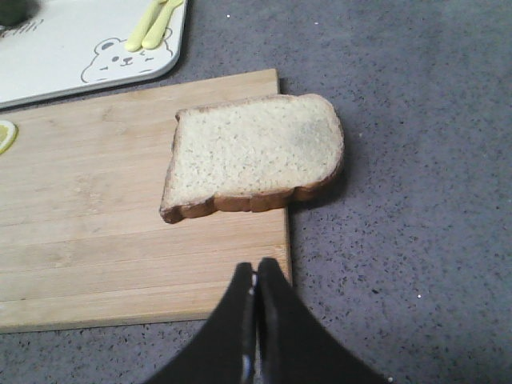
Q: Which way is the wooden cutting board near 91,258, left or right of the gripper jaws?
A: left
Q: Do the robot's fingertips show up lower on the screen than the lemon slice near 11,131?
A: yes
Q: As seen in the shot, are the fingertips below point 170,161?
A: yes
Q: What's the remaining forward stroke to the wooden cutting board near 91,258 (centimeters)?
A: about 15.8 centimeters
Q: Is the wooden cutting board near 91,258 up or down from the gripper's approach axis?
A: down
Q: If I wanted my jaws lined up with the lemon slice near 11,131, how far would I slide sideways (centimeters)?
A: 25.0 centimeters to the left
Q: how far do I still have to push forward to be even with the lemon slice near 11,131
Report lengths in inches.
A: about 11.6 inches
